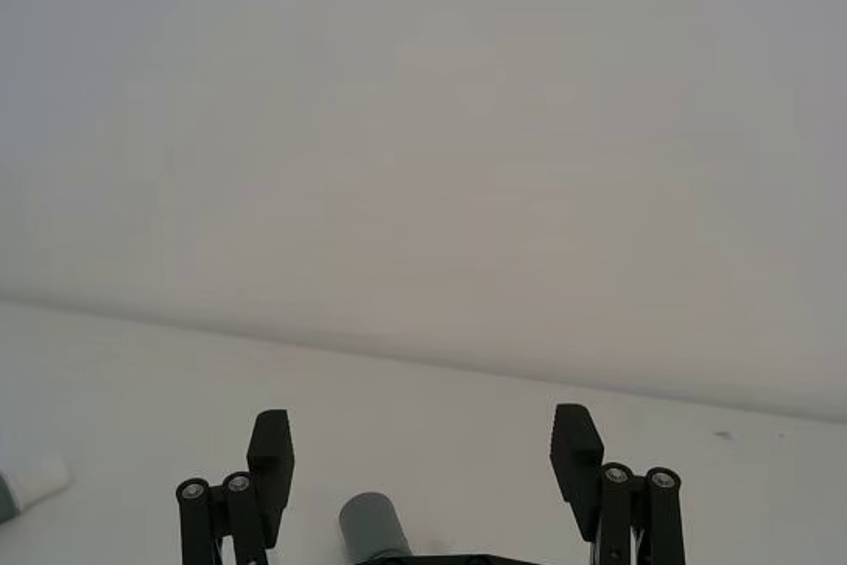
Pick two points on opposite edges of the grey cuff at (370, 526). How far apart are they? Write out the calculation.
True size ≈ 2.6 cm
Opposite edges: (342, 532), (398, 521)
Apparent size = √((398 - 342)² + (532 - 521)²) = 57 px
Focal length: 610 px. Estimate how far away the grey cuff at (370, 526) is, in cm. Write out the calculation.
Distance from the camera = focal length × true size / apparent size = 610 × 2.6 / 57 = 27.8 cm
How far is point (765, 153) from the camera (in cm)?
33.9
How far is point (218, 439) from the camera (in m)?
0.359
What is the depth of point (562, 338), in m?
0.426
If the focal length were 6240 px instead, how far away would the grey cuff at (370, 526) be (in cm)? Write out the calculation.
Distance from the camera = focal length × true size / apparent size = 6240 × 2.6 / 57 = 284.6 cm
